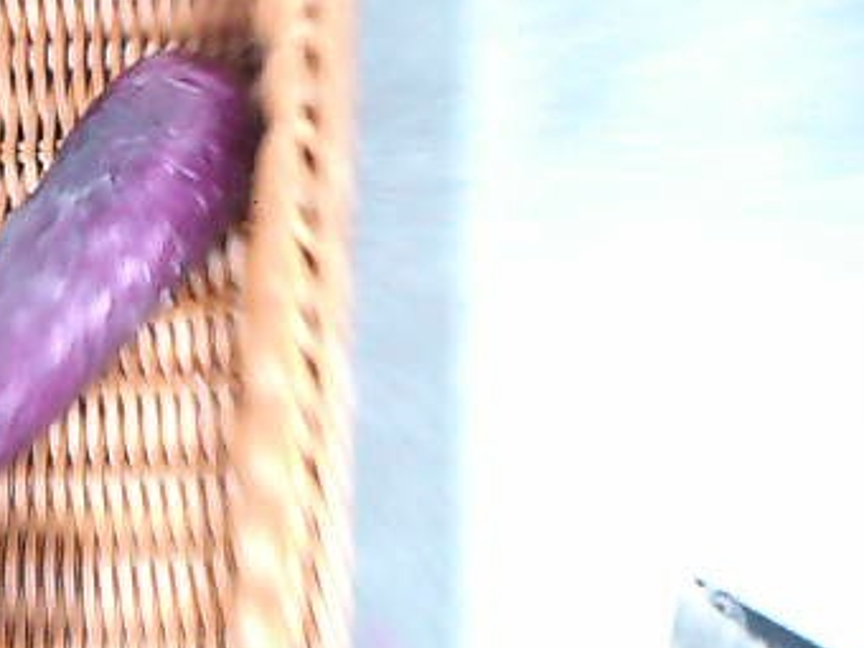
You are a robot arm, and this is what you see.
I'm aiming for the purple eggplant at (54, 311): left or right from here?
left

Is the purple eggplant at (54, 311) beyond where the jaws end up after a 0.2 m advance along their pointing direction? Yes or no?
No

